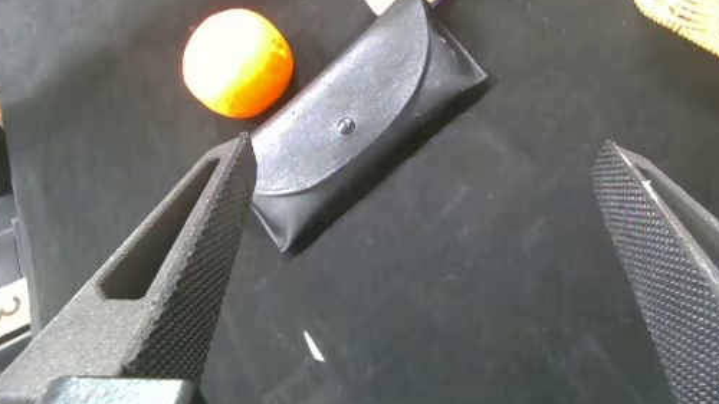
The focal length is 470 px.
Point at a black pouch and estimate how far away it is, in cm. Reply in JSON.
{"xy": [397, 78], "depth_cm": 26.6}
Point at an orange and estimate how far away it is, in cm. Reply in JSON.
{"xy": [237, 59], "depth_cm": 30.8}
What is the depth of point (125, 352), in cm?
7.8
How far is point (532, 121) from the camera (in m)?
0.26
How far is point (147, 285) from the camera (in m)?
0.10
